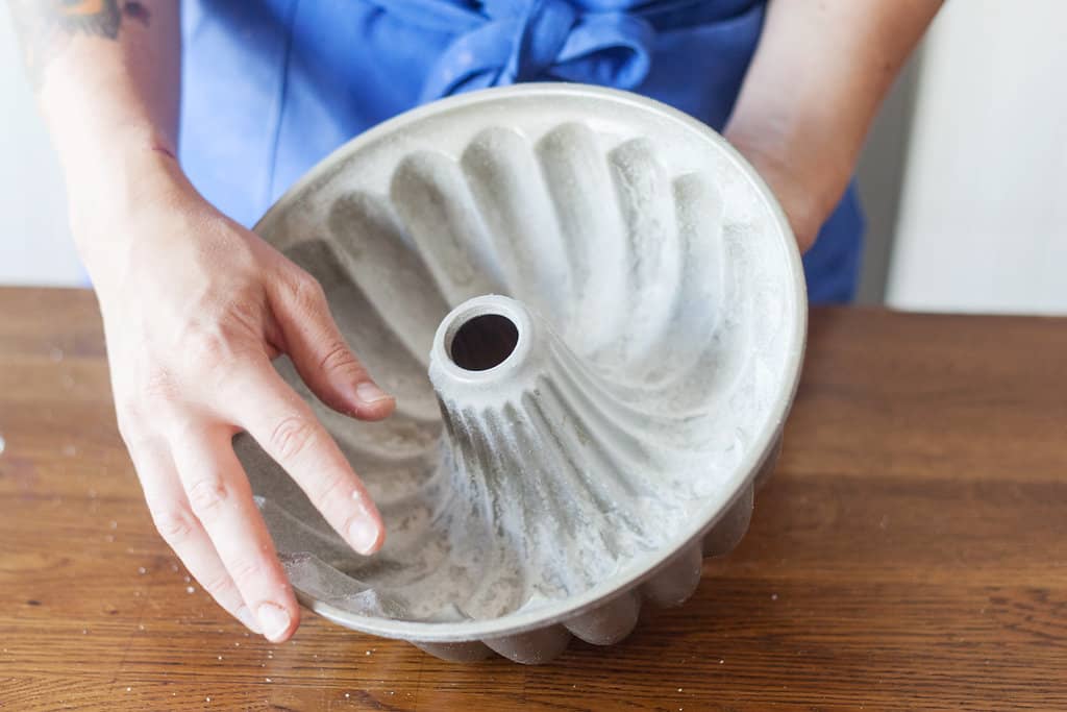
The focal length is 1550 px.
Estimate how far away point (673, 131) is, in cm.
66.2
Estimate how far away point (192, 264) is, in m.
0.643
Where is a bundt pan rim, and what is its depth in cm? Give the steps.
Pixel: (714, 500)
Edge pixels: (565, 620), (598, 87)
Size in pixels = sqrt((598 - 565)^2 + (620 - 87)^2) = 534 px
Actual size ≈ 19.6 cm
Distance = focal length * actual size / size in pixels = 1550 * 19.6 / 534 = 56.9 cm
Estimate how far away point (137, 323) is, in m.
0.641
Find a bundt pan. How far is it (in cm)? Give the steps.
Pixel: (539, 366)
Edge pixels: (457, 657), (616, 93)
Size in pixels = sqrt((616 - 457)^2 + (657 - 93)^2) = 586 px
Actual size ≈ 25.2 cm
Distance = focal length * actual size / size in pixels = 1550 * 25.2 / 586 = 66.7 cm
